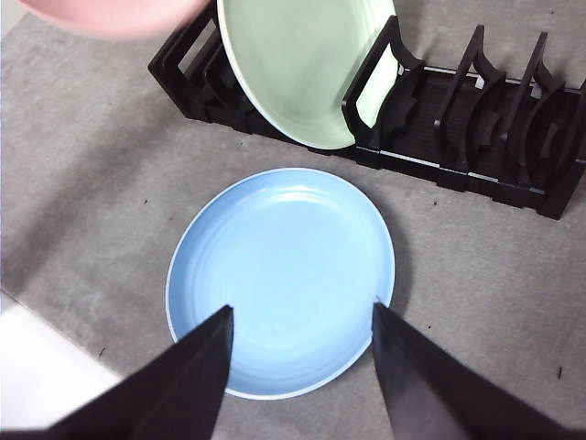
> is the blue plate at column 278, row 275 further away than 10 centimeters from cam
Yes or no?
yes
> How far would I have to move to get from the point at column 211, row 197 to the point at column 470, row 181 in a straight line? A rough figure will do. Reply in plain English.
Straight line: 25 centimeters.
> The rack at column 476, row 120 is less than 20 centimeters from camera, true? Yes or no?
no
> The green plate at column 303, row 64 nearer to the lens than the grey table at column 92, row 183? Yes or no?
yes
